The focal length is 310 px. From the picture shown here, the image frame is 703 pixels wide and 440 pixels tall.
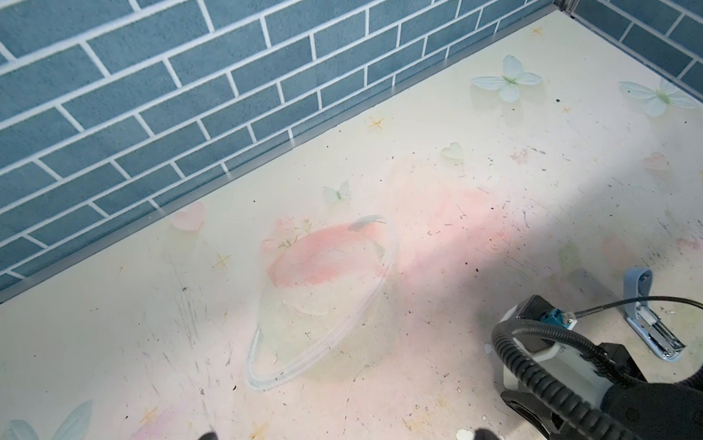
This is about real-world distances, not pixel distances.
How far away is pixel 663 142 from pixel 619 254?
214 millimetres

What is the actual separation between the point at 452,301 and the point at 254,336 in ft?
0.85

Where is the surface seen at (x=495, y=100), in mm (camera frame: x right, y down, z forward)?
(247, -186, 575)

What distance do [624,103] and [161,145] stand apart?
0.73 metres

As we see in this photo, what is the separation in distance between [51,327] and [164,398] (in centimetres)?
20.4

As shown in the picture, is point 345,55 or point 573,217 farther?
point 345,55

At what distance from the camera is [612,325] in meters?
0.38

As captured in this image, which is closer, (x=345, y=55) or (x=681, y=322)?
(x=681, y=322)

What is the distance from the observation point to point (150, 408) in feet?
1.13

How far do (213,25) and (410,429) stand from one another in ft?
1.61

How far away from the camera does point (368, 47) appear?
54.0 cm

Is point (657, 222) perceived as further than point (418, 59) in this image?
No

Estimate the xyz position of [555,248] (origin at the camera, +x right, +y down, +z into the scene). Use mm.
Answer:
(276, 40, 429)

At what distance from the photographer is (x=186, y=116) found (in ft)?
1.46

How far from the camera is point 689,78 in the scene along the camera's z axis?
61.1 centimetres

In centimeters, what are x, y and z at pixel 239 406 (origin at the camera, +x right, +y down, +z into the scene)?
(-13.4, 20.8, 34.3)

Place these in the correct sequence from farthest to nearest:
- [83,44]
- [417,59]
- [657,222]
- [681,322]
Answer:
[417,59] > [657,222] > [681,322] > [83,44]

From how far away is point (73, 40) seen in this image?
1.084 ft

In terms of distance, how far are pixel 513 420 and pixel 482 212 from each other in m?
0.25

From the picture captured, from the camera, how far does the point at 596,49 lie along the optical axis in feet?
2.05

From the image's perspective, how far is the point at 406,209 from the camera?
1.545 ft

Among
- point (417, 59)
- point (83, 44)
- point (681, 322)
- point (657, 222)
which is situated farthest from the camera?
point (417, 59)

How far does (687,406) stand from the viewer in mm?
167
